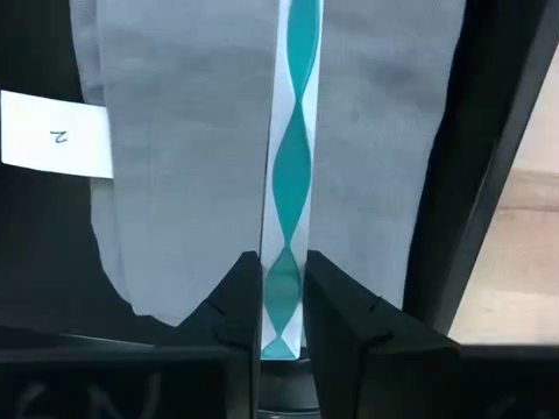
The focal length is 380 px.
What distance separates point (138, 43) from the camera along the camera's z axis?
0.422 feet

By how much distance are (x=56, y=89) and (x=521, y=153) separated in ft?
0.583

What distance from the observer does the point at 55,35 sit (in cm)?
12.9

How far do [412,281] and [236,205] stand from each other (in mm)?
83

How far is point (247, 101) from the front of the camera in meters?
0.142

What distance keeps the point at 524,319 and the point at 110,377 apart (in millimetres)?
200

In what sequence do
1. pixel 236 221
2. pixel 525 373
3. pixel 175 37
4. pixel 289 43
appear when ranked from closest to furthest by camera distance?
pixel 525 373 < pixel 289 43 < pixel 175 37 < pixel 236 221

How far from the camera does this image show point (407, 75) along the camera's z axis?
13.4 cm

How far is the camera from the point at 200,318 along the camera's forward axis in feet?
0.220

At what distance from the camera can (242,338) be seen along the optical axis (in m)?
0.061

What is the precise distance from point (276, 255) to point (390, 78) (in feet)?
0.255

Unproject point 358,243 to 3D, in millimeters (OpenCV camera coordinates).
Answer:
(32, 14, 158)

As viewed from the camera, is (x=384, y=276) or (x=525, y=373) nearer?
(x=525, y=373)

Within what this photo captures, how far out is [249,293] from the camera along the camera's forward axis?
0.078 metres

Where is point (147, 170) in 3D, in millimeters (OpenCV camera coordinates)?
(-54, -16, 150)

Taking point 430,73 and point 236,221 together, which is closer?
point 430,73

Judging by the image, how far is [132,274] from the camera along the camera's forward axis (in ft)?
0.556

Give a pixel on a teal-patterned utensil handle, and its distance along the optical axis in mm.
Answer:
[289,175], 102 mm

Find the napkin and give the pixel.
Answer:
[174, 139]
